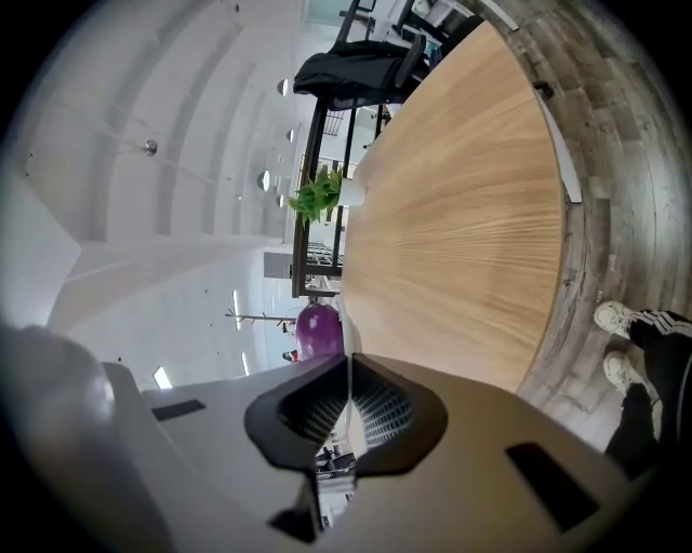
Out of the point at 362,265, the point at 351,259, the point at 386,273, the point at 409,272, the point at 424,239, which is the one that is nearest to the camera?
the point at 424,239

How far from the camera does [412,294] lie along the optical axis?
280mm

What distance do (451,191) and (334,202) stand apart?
1.345 ft

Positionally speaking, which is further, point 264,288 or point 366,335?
point 264,288

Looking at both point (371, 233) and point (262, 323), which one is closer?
point (371, 233)

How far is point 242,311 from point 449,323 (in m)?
6.149

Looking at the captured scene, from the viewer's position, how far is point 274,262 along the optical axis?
5.164m

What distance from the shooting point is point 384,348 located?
35.8cm

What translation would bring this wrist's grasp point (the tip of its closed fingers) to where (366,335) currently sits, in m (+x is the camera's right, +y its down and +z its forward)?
(0.058, 0.125, 0.358)

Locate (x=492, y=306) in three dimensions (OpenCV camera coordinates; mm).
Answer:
(152, 33, 138)

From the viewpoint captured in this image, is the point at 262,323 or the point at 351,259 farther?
the point at 262,323

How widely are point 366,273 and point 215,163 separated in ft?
15.891

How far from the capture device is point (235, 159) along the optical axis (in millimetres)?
3514

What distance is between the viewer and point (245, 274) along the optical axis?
481.1 cm

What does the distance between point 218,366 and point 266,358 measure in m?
1.888

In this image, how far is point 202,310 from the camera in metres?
3.264

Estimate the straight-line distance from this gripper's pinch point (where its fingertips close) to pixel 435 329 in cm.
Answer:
17.6

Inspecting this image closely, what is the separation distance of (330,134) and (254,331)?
8.558m

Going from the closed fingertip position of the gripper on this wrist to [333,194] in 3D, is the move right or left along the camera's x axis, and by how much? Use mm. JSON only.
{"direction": "left", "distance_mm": 44}

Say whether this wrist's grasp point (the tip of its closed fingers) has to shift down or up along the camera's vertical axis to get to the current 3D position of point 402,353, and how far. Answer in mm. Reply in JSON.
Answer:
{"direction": "down", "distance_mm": 98}

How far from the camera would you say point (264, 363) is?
541.2 cm

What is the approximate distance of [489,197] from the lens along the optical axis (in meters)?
0.141

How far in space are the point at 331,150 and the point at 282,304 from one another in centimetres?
656.5

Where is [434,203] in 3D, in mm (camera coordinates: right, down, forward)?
(137, -115, 233)

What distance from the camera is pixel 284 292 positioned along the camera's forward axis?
17.393ft

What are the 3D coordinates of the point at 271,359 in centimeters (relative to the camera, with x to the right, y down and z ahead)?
(-292.4, 321.2, 549.5)

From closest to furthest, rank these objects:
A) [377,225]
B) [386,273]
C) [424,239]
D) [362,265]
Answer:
[424,239] → [386,273] → [377,225] → [362,265]
